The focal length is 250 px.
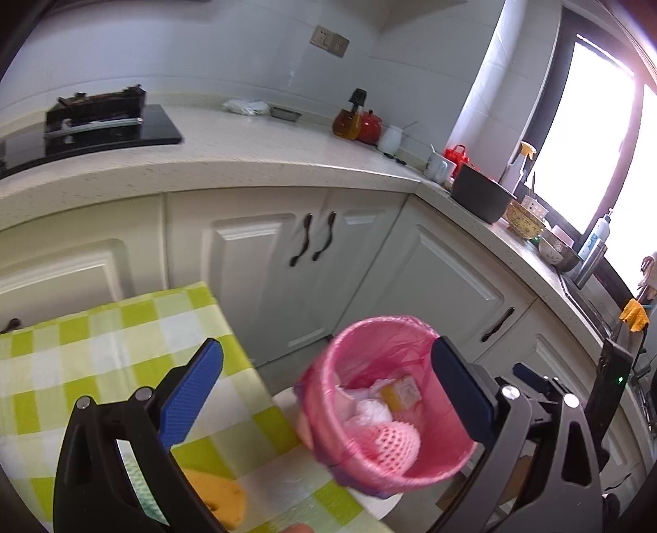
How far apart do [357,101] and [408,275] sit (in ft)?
1.91

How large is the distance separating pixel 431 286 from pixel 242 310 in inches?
19.51

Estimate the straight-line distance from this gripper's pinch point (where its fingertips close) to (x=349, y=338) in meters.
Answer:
0.20

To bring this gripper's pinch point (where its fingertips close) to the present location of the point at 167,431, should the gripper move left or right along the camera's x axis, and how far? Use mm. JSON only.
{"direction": "left", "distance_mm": 50}

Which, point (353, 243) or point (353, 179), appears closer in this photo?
point (353, 179)

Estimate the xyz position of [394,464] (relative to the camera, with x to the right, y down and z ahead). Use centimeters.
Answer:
(7.3, 21.1, 20.8)

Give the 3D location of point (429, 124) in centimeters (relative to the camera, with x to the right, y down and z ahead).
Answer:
(36.3, -51.9, 74.0)

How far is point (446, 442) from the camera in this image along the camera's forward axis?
0.884 ft

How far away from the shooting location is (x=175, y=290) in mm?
336

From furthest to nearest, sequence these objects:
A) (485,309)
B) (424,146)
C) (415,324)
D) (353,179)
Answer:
(424,146), (485,309), (353,179), (415,324)

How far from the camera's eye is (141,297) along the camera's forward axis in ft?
0.98

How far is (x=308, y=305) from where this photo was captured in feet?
2.38

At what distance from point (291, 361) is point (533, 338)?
79.5 cm

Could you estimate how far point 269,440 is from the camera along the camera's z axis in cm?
23.0

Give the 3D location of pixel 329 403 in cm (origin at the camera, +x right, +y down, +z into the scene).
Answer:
(0.2, 12.8, 22.1)

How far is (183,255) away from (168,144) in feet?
0.55

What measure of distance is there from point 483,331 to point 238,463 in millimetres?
629

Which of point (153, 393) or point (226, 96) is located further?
point (226, 96)

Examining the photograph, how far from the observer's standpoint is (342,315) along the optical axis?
0.95m

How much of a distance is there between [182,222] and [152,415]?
1.016 feet

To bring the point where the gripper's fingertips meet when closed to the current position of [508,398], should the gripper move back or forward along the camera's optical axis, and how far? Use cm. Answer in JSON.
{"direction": "back", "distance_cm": 7.0}

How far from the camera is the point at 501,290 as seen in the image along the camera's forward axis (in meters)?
0.52

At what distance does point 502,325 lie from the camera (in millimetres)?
527

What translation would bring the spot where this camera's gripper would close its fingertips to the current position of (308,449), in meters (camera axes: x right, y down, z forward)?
(-0.022, 0.170, 0.105)

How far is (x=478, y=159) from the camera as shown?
0.92 meters

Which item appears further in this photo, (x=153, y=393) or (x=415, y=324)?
(x=415, y=324)

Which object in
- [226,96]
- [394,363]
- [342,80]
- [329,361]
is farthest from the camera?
[342,80]
